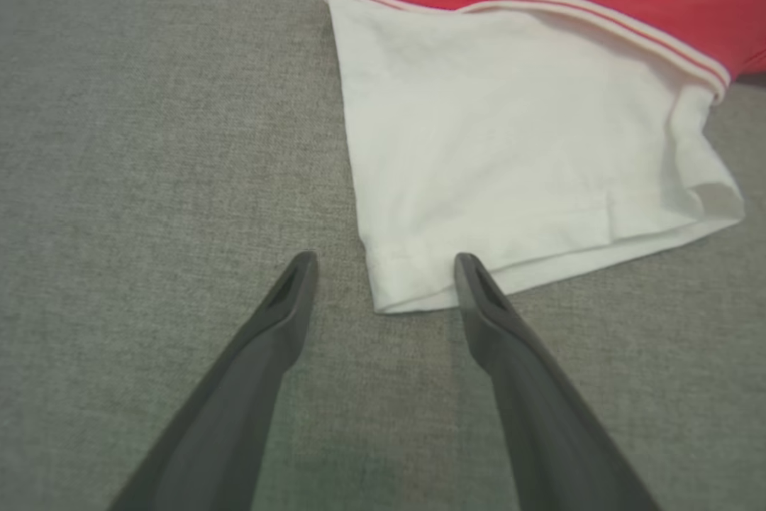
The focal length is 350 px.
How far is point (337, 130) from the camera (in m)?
0.125
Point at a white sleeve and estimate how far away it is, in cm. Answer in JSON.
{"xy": [525, 156], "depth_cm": 11.9}
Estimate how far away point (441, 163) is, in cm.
11.9
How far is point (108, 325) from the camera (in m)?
0.101
